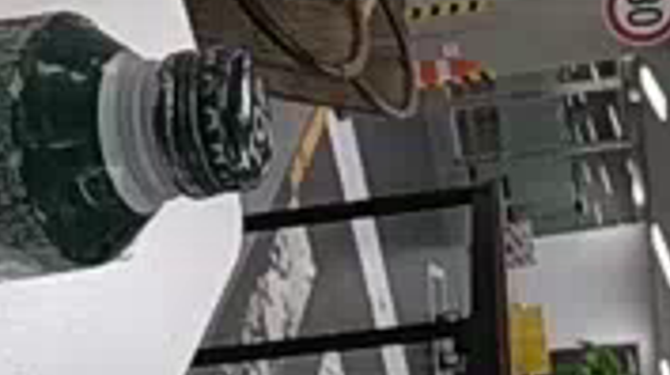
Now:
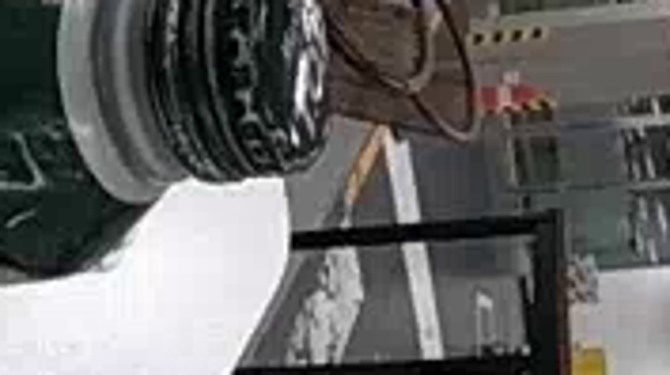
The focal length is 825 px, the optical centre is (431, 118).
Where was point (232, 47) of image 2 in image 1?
[208, 118]
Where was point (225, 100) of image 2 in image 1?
[205, 149]
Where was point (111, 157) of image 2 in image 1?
[132, 185]
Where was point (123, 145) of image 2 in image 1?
[139, 177]
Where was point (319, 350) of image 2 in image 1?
[275, 327]
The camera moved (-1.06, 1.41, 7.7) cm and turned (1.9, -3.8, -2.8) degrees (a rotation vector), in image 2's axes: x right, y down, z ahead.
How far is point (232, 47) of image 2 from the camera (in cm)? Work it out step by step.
Match in image 1: (208, 118)
Lens distortion: small
Corrected for the turn = (208, 118) rotated by (-1.9, 3.8, 2.8) degrees = (265, 136)
Parallax in y = 136 - 47 = 89 px
Pixels from centre = 136 - 118 = 18 px
Depth = (focal length * move down - pixels from centre * move ahead) / parallax = (825 * 1.41 - 18 * 7.7) / 89 = (1163.25 - 138.6) / 89 = 1024.65 / 89 = 11.5 cm
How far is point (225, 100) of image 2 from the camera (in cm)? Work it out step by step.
Match in image 1: (205, 149)
Lens distortion: small
Corrected for the turn = (205, 149) rotated by (-1.9, 3.8, 2.8) degrees = (261, 166)
Parallax in y = 166 - 100 = 66 px
Pixels from centre = 166 - 118 = 48 px
Depth = (focal length * move down - pixels from centre * move ahead) / parallax = (825 * 1.41 - 48 * 7.7) / 66 = (1163.25 - 369.6) / 66 = 793.65 / 66 = 12.0 cm
